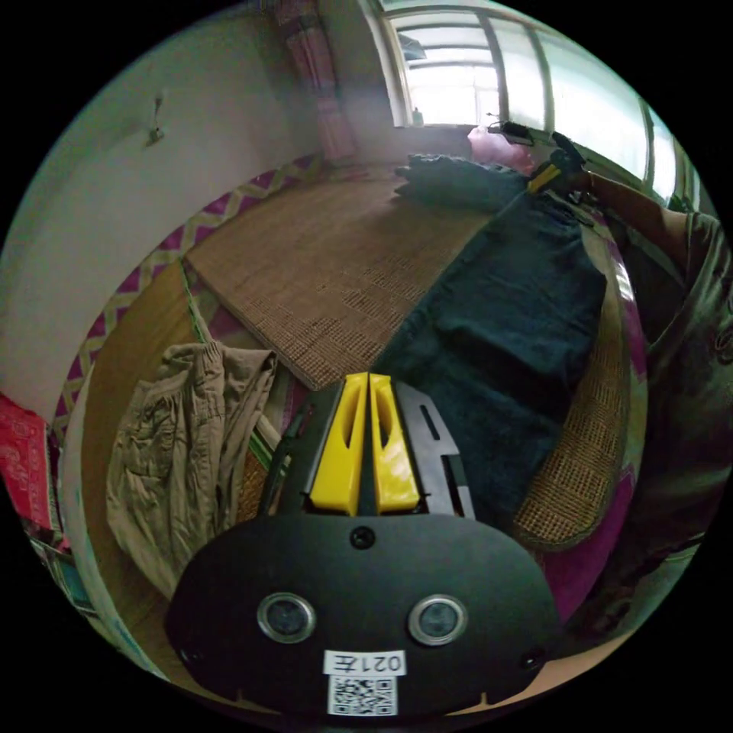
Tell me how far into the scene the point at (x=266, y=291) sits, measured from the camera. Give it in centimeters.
About 50.0 cm from the camera.
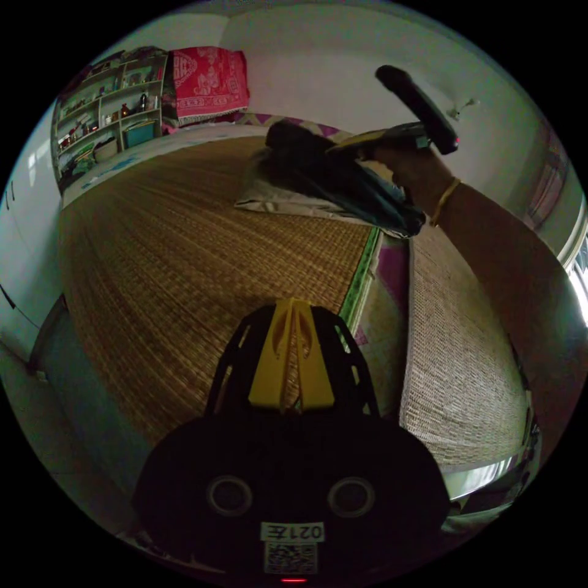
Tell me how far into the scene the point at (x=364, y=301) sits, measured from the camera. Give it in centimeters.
About 31.6 cm from the camera.
